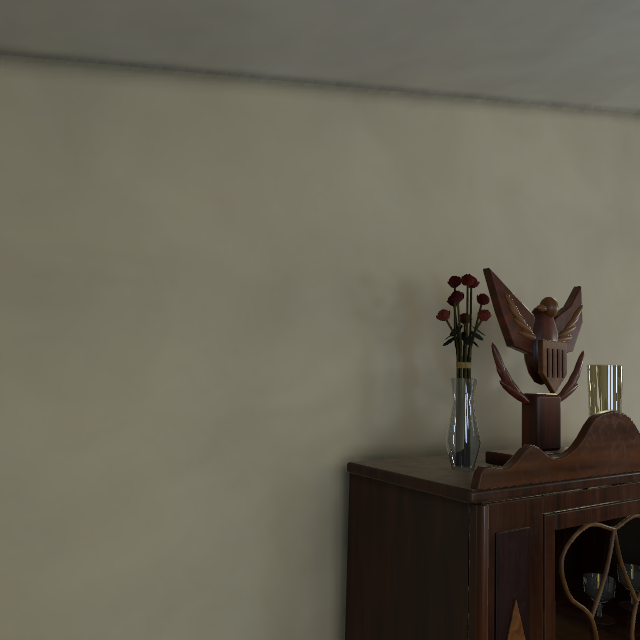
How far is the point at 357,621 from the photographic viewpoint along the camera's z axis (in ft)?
4.268

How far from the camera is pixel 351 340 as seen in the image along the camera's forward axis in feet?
4.636

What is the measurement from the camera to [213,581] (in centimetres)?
118.2

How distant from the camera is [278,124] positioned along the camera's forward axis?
1.333m

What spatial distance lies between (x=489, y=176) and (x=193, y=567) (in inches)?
51.61

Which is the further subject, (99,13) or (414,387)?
(414,387)

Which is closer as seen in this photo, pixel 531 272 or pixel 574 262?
pixel 531 272

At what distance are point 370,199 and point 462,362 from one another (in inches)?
18.50

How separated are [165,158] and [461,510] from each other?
0.886m

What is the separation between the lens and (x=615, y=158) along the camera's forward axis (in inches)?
84.14

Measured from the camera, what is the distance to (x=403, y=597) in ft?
3.901

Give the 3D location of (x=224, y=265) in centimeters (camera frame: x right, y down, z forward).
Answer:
(-20.0, -11.4, 123.7)

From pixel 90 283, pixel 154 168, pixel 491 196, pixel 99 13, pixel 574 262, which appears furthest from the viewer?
pixel 574 262

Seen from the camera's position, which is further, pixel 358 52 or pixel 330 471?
pixel 330 471

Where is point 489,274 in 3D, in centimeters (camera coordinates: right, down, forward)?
(39.5, -10.6, 137.5)

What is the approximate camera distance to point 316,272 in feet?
4.486

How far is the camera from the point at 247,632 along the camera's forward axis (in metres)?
1.217

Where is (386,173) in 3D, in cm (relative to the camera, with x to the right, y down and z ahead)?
(17.0, -37.5, 150.8)

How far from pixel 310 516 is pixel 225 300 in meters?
0.519

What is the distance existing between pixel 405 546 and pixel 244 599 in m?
0.351

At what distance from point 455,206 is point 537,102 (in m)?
0.535

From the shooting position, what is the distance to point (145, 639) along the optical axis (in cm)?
110.1

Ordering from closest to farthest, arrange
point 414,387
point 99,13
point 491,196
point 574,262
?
point 99,13, point 414,387, point 491,196, point 574,262
